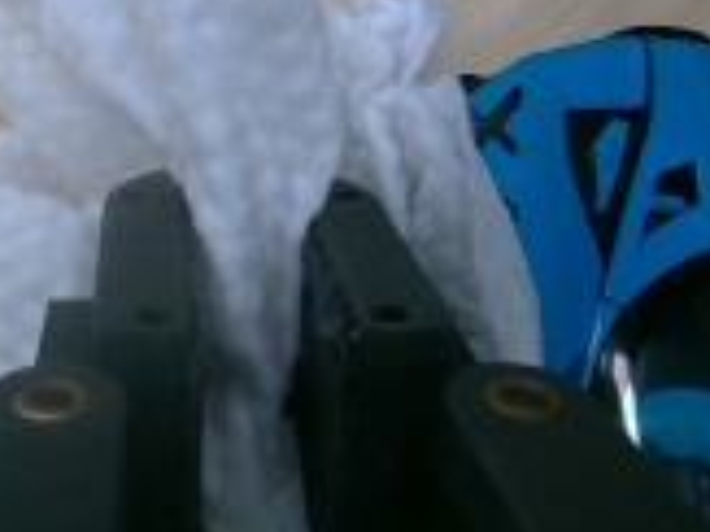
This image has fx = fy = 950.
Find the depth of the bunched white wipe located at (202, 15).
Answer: About 8.7 cm.
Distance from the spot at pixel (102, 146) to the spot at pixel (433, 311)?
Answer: About 4.0 cm.
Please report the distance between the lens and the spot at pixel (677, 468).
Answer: About 9.8 cm.
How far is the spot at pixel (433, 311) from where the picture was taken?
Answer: About 7.4 cm.
